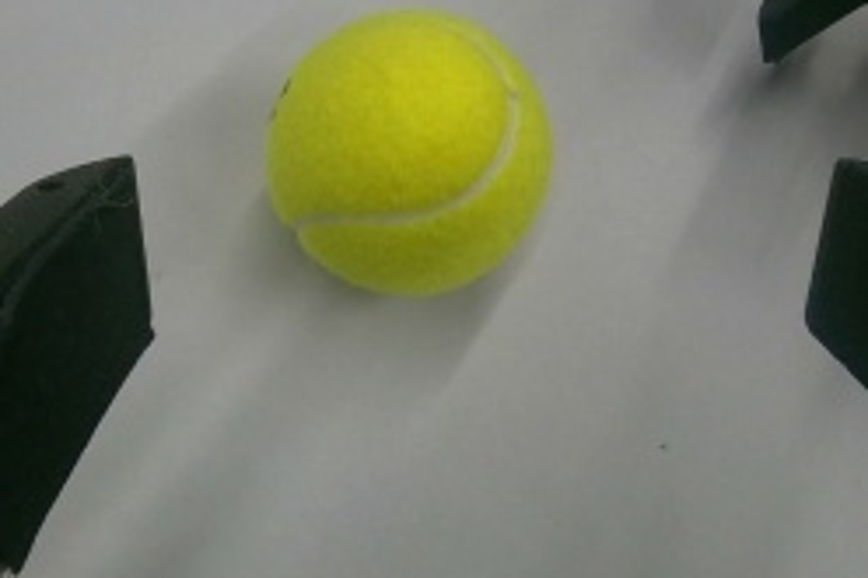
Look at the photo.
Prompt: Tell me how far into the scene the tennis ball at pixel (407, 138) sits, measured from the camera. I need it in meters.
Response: Maybe 0.149 m.

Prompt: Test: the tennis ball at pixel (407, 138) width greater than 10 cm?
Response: No

